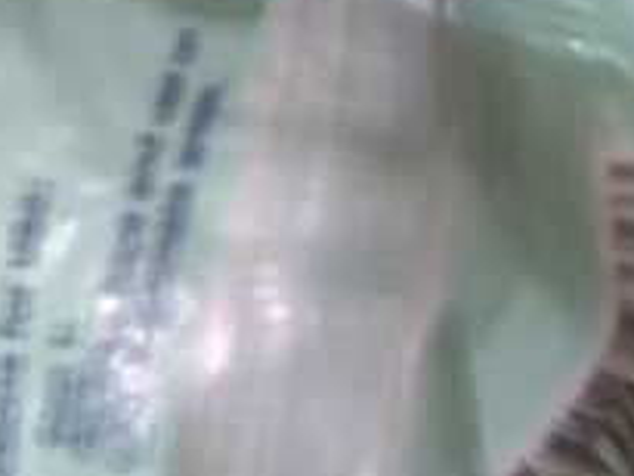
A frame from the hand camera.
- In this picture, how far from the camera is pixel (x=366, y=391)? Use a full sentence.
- In this image, the depth of pixel (x=366, y=391) is roughly 6.9 cm.
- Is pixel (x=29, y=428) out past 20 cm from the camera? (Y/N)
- N
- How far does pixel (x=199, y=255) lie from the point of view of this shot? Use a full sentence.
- The distance between the lens and pixel (x=199, y=255) is 7.0 cm.
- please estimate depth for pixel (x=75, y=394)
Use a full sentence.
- By my estimate, pixel (x=75, y=394) is 6.8 cm from the camera.
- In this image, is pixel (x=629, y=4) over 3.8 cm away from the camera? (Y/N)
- Y
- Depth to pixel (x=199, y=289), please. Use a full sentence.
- The estimated depth of pixel (x=199, y=289) from the camera is 7.0 cm.
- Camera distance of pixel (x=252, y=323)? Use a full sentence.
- Looking through the camera, pixel (x=252, y=323) is about 7.0 cm away.
